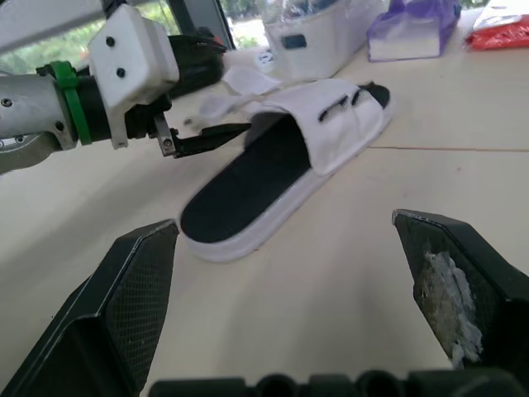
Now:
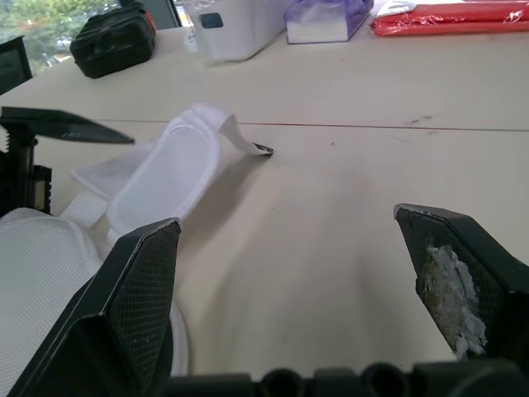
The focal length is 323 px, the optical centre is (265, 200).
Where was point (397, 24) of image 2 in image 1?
[500, 36]
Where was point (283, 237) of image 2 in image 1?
hidden
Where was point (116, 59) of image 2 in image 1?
[189, 82]
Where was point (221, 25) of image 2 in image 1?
[304, 45]
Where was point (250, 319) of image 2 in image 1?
hidden
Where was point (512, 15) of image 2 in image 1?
out of view
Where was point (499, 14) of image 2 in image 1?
out of view
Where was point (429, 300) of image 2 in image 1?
on the gripper
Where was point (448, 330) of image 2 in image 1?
on the gripper
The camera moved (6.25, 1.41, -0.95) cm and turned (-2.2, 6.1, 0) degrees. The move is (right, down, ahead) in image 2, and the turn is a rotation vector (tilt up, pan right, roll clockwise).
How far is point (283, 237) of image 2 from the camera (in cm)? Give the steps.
Same point in image 1: hidden, so can't triangulate
Depth by eye ~ 19.4 cm
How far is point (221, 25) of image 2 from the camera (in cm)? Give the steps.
Same point in image 1: (304, 45)
Lens distortion: small
With the camera's turn undone = (304, 45) rotated by (2.2, -6.1, 0) degrees = (270, 31)
Shift in x = 270 - 221 = 49 px
Pixels from centre = 270 - 265 = 5 px
Depth = (focal length * move right - pixels from centre * move ahead) / shift = (323 * 6.25 - 5 * (-0.95)) / 49 = (2018.75 - (-4.75)) / 49 = 2023.5 / 49 = 41.3 cm
